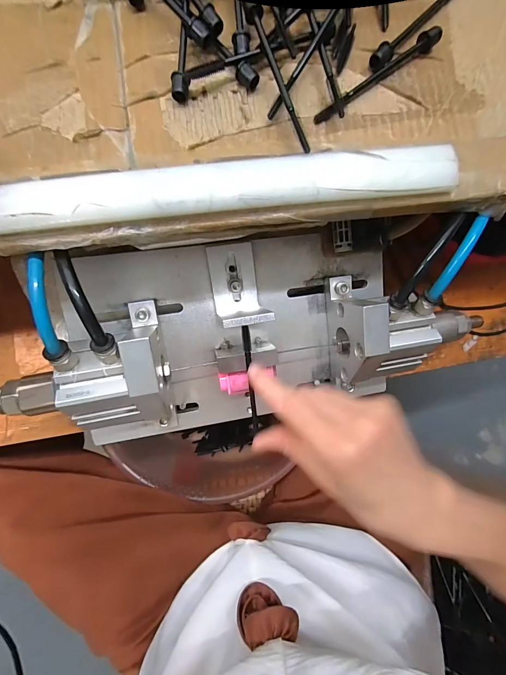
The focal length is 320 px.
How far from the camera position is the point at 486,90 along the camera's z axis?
0.212 metres

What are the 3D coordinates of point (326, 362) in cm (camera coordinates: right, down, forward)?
(7.0, 2.4, 30.2)

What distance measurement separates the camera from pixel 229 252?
26.1cm

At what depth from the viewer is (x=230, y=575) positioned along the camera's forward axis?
1.083 ft

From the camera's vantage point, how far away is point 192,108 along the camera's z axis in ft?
0.635

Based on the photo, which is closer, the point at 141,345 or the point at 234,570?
the point at 141,345

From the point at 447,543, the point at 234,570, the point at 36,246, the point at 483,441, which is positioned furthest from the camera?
the point at 483,441

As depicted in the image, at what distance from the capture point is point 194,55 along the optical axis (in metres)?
0.195

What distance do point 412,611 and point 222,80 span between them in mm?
510

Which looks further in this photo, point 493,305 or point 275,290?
point 493,305

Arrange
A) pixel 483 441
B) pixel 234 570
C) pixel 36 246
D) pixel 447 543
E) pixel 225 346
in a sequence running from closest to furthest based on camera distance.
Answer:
1. pixel 36 246
2. pixel 447 543
3. pixel 225 346
4. pixel 234 570
5. pixel 483 441

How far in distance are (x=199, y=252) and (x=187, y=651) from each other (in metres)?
0.358

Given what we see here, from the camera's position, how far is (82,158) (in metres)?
0.184

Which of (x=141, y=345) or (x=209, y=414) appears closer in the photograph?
(x=141, y=345)

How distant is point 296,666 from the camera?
0.747 feet

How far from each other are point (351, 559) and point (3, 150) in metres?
0.481

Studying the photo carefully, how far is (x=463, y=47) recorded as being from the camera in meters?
0.214

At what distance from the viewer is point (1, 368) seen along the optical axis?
0.296 meters

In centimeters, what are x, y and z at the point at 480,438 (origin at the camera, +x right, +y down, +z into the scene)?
(81.1, 36.0, 113.8)

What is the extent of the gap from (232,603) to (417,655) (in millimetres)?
184

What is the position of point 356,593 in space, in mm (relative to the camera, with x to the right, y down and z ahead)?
(107, 263, 329)

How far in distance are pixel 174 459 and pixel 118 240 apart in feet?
1.714

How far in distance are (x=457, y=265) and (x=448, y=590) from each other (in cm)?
70.3
